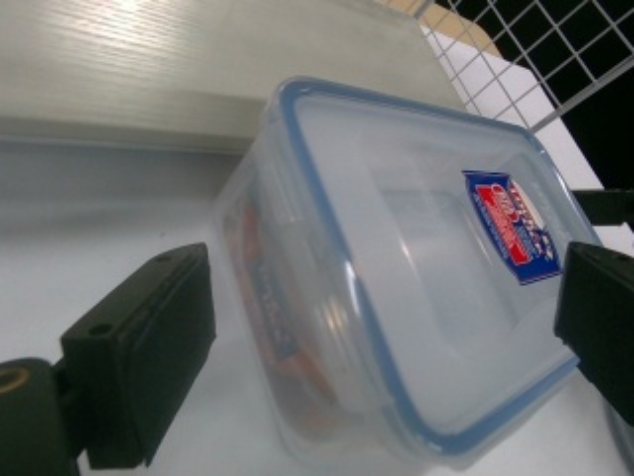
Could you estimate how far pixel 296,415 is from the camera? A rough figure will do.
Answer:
It's roughly 149 millimetres from the lens.
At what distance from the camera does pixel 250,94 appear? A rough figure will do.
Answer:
Roughly 217 millimetres.
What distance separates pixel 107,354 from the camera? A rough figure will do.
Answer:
I'd estimate 61 millimetres.
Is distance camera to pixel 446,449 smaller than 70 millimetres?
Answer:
No.
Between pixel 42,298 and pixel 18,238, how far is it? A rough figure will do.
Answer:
Somewhere around 21 millimetres.
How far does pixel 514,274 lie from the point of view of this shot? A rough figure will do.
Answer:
Around 171 millimetres.
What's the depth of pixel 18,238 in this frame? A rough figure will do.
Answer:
Around 140 millimetres.
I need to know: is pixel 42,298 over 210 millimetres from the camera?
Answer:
No.
